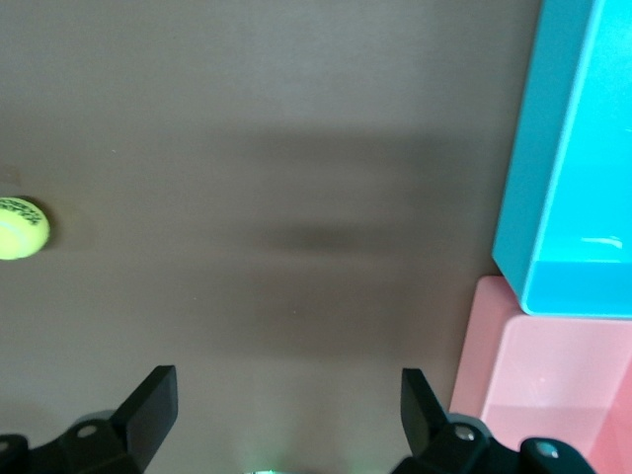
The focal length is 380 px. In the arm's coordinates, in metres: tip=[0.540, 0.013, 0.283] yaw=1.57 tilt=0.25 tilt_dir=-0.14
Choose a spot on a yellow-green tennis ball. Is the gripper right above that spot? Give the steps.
Yellow-green tennis ball: at (25, 227)
Where the gripper would land: (314, 203)
Gap right in the image ≈ -0.303 m
Gap up in the image ≈ -0.014 m
Image right, in the arm's axes = (cos(yaw), sin(yaw)) = (cos(1.57), sin(1.57)) = (0.001, 1.000)
Image up, in the arm's axes = (-sin(yaw), cos(yaw)) = (-1.000, 0.001)
Move = gap right · image right + gap up · image up = -0.303 · (0.001, 1.000) + (-0.014) · (-1.000, 0.001) = (0.014, -0.303) m
Goal = tip + move = (0.540, 0.013) + (0.014, -0.303) = (0.554, -0.290) m
Distance to move = √(0.014² + (-0.303)²) = 0.303 m
Lined up (within 0.02 m)? 0.303 ≥ 0.02, so no
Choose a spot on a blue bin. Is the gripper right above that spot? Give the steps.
Blue bin: at (563, 246)
Where the gripper would land: (314, 203)
Gap right in the image ≈ 0.289 m
Gap up in the image ≈ -0.052 m
Image right, in the arm's axes = (cos(yaw), sin(yaw)) = (cos(1.57), sin(1.57)) = (0.001, 1.000)
Image up, in the arm's axes = (-sin(yaw), cos(yaw)) = (-1.000, 0.001)
Move = gap right · image right + gap up · image up = 0.289 · (0.001, 1.000) + (-0.052) · (-1.000, 0.001) = (0.052, 0.289) m
Goal = tip + move = (0.540, 0.013) + (0.052, 0.289) = (0.592, 0.302) m
Distance to move = √(0.052² + 0.289²) = 0.294 m
Lined up (within 0.02 m)? 0.294 ≥ 0.02, so no
